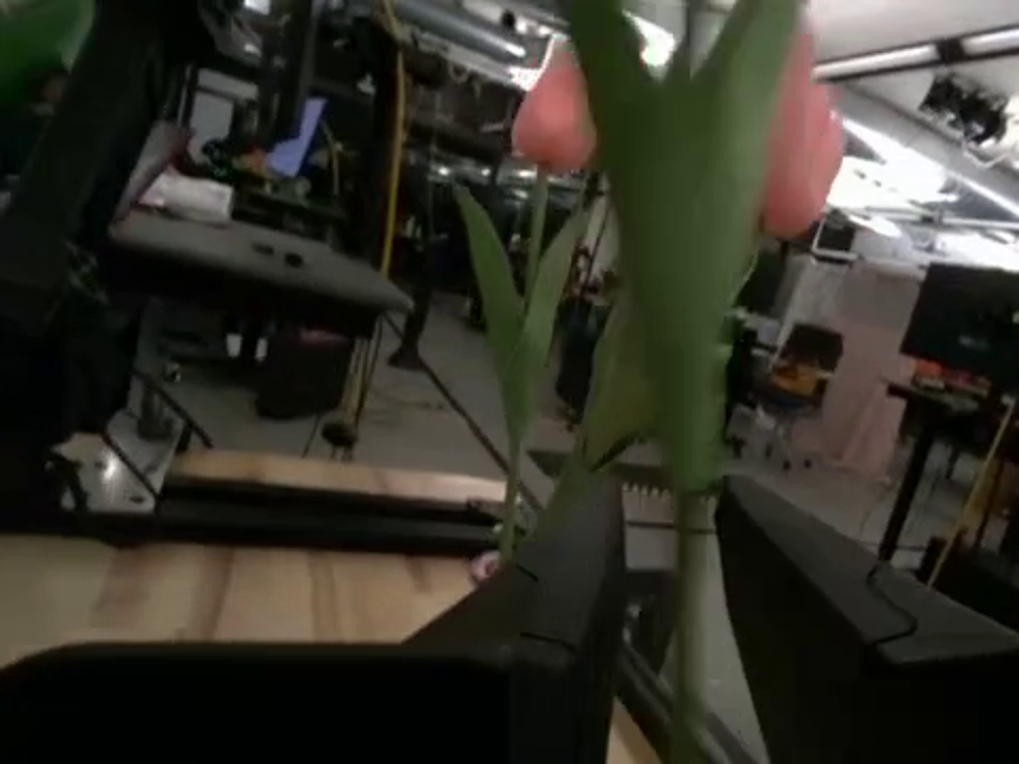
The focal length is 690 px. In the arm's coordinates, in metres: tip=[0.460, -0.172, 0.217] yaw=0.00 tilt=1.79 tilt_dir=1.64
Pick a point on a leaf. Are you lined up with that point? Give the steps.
Leaf: pixel (504, 308)
Going straight down, the gripper lands: below the image
Offset right in the image ≈ -0.056 m
Offset up in the image ≈ 0.146 m
Image right, in the arm's axes = (cos(yaw), sin(yaw)) = (cos(0.00), sin(0.00)) = (1.000, 0.000)
Image up, in the arm's axes = (-sin(yaw), cos(yaw)) = (0.000, 1.000)
Move = offset right × image right + offset up × image up = -0.056 × (1.000, 0.000) + 0.146 × (0.000, 1.000) = (-0.056, 0.146) m
New position = tip + move = (0.460, -0.172) + (-0.056, 0.146) = (0.404, -0.026) m
Length of the move = √((-0.056)² + 0.146²) = 0.156 m
Lined up (within 0.02 m)? 0.156 ≥ 0.02, so no
